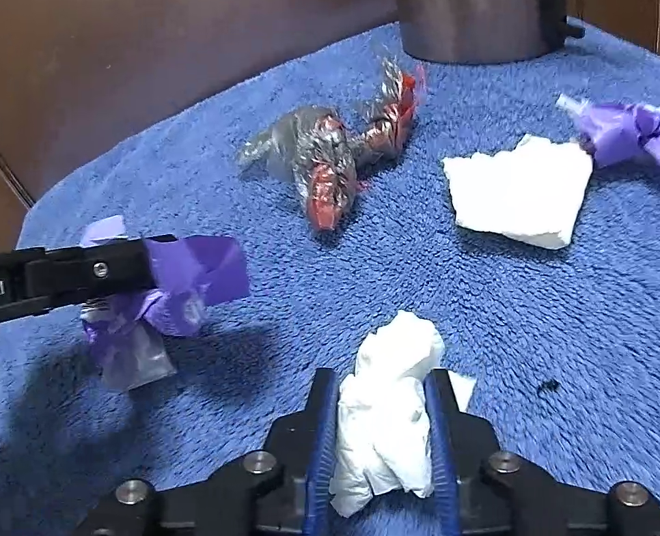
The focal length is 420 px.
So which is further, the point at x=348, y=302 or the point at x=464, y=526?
point at x=348, y=302
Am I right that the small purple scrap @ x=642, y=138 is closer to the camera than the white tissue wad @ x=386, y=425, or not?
no
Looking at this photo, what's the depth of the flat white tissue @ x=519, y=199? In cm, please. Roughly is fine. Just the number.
16
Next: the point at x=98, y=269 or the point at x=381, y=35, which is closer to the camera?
point at x=98, y=269
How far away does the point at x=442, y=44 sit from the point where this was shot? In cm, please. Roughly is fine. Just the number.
30
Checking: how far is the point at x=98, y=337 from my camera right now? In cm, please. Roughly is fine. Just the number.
15
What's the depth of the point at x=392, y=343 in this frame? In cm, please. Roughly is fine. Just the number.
12
